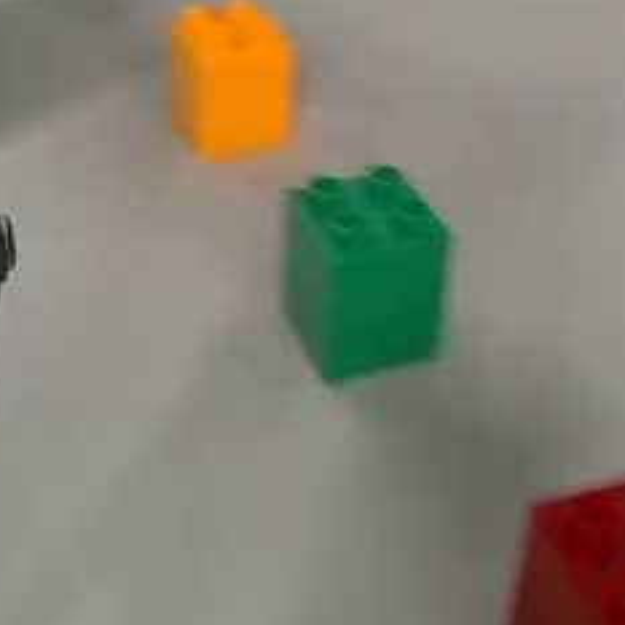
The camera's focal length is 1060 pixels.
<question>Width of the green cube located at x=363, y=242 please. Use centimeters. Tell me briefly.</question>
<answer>Something like 4.0 cm.</answer>
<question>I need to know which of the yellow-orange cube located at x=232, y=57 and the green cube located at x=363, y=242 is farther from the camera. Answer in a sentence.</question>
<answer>My answer is the yellow-orange cube.</answer>
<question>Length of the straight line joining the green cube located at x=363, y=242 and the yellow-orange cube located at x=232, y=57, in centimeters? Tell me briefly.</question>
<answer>10.8 cm or so.</answer>
